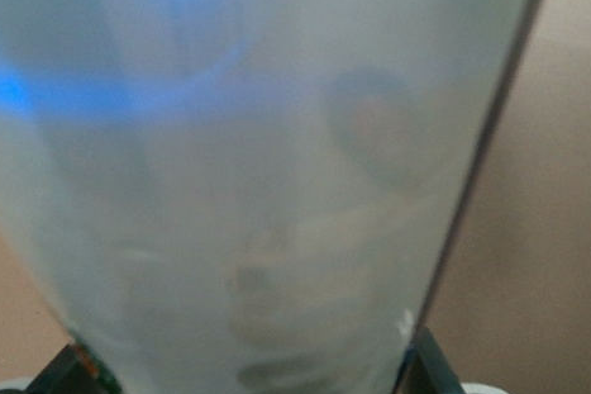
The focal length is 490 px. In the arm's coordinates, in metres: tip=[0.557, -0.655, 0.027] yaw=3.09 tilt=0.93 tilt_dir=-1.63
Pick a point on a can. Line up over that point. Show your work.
Can: pixel (247, 177)
Where the gripper would land: (259, 357)
Gap right in the picture ≈ 0.001 m
Gap up in the picture ≈ 0.009 m
Picture right, in the arm's axes = (cos(yaw), sin(yaw)) = (cos(3.09), sin(3.09)) = (-0.999, 0.052)
Picture up, in the arm's axes = (-sin(yaw), cos(yaw)) = (-0.052, -0.999)
Move = gap right * picture right + gap up * picture up = 0.001 * (-0.999, 0.052) + 0.009 * (-0.052, -0.999) = (-0.001, -0.009) m
Target = tip + move = (0.557, -0.655) + (-0.001, -0.009) = (0.556, -0.664) m
Length of the move = sqrt((-0.001)^2 + (-0.009)^2) = 0.009 m
Lined up before moving (within 0.02 m)? 0.009 < 0.02, so yes
